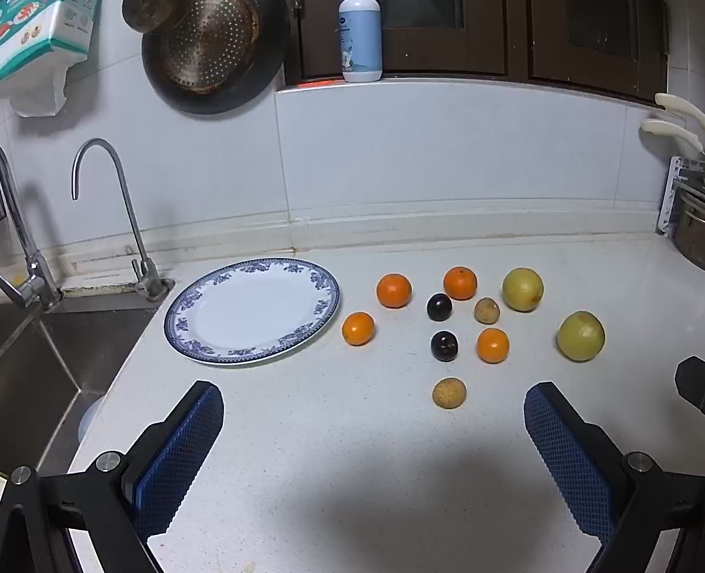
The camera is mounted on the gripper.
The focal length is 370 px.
Order point column 648, row 383 and the blue-rimmed plate seen at column 253, row 311 by distance to the camera: which is closest? Tell me briefly.
Answer:
point column 648, row 383
Distance of point column 642, row 80 relative to the blue-rimmed plate seen at column 253, row 311, in centimetres? Round it. Tell me briefly.
Answer:
Looks like 83 centimetres.
Tell me the distance from the viewpoint to the frying pan seen at column 217, row 37. (in centimetres) Round it. Tell me briefly.
Answer:
Roughly 38 centimetres.
Distance from camera: which is greater, point column 678, row 272 or point column 434, row 366? Tell me briefly.
Answer:
Point column 678, row 272 sits farther back.
Camera-to-point column 650, row 324 range, in centimetres? Round it. Tell me briefly.
Answer:
About 34 centimetres from the camera.
